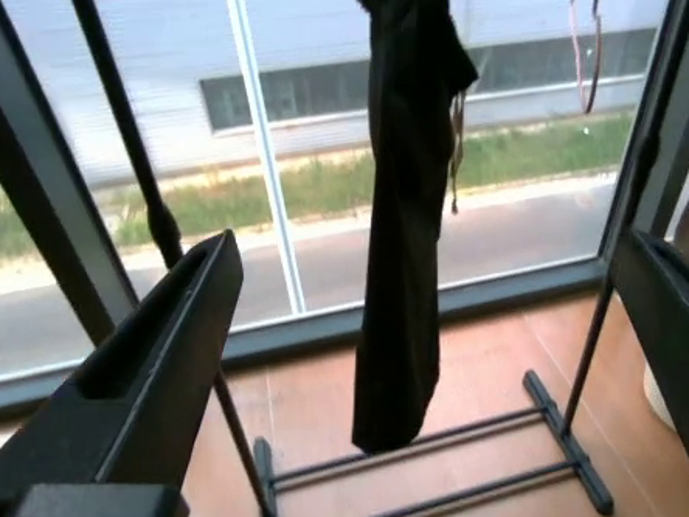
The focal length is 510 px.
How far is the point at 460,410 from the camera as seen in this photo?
1.328 meters

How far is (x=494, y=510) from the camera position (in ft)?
3.640

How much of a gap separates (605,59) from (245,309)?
1248 millimetres

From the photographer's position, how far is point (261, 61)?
4.070 feet

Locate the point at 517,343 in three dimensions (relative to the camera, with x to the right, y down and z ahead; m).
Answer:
(0.526, 0.260, 1.486)

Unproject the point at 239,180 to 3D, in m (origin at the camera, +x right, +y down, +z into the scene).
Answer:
(-0.282, -0.211, 1.417)

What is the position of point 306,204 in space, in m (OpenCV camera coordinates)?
(-0.107, -0.156, 1.481)

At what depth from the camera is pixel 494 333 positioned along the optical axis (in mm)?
1528

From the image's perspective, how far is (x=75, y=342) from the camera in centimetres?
156.0

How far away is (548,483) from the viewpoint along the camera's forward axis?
114.2 cm

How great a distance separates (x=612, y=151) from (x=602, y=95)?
0.644 feet

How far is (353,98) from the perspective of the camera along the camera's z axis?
132.5 centimetres

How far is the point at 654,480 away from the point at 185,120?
1435mm

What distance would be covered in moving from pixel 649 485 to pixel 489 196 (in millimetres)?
870

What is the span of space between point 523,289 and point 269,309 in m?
0.818

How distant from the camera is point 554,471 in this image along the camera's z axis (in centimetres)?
115.2

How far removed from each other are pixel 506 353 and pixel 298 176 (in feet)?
2.611

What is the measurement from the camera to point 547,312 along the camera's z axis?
157.8 cm
